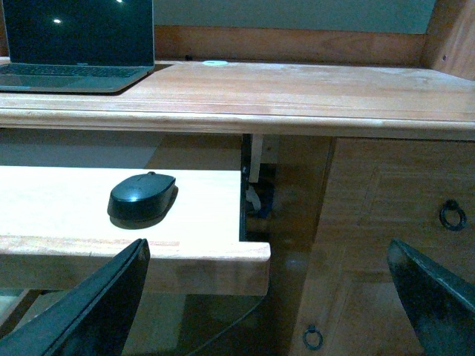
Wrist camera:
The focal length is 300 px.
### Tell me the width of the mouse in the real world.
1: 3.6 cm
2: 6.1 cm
2

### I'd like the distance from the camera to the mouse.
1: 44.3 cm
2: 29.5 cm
2

